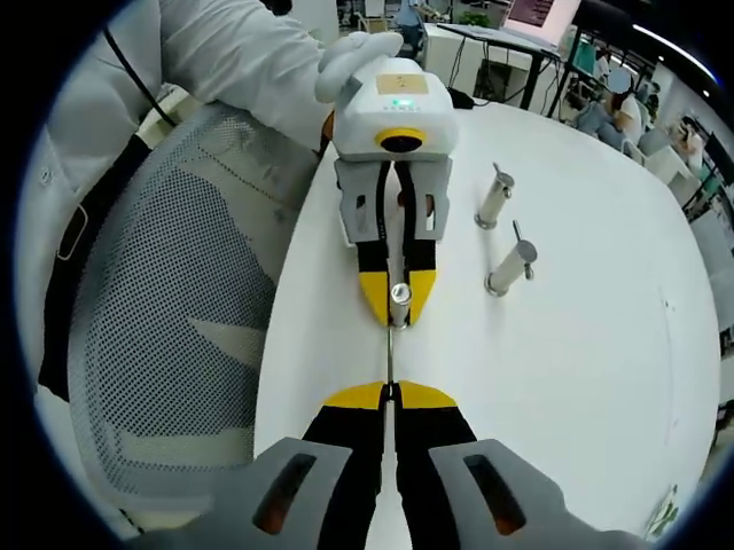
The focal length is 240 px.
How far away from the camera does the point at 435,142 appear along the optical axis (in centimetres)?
11.8

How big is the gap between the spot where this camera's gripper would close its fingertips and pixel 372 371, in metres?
0.060

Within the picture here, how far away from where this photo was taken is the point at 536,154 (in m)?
0.311

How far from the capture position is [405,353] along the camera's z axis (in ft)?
0.619

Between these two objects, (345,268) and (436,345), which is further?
(345,268)

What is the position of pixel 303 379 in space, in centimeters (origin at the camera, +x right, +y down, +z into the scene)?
(-6.4, 8.4, 18.0)

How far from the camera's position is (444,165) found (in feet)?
0.507

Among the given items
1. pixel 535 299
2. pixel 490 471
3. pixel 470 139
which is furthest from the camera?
pixel 470 139

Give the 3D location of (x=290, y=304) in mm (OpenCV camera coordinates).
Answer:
(-82, 24, 210)

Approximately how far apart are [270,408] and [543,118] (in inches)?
28.32

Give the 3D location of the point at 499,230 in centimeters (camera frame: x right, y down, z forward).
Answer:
(12.9, -5.1, 24.0)

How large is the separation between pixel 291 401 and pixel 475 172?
33.0 centimetres

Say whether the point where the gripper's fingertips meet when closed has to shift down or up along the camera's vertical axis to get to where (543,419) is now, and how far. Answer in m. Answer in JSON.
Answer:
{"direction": "down", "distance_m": 0.065}

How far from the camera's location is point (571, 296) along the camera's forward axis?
203 mm

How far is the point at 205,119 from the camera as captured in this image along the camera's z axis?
0.162 m

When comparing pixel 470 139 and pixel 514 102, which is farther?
pixel 514 102

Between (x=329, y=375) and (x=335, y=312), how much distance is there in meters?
0.054

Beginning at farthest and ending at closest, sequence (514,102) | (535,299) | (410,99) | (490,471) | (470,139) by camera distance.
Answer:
1. (514,102)
2. (470,139)
3. (535,299)
4. (410,99)
5. (490,471)

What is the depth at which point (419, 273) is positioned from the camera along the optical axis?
174 mm

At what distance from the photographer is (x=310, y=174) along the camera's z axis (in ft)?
1.046

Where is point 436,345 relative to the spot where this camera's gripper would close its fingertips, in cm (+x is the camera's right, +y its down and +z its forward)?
(4.1, -0.7, 6.5)

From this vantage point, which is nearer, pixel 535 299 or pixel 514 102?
pixel 535 299

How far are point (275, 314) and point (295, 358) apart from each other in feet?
0.148

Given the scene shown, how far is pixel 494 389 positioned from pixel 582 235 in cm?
23.7

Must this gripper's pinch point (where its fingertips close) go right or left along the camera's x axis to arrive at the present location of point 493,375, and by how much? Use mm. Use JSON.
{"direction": "right", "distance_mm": 90}

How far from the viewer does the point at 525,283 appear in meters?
0.212
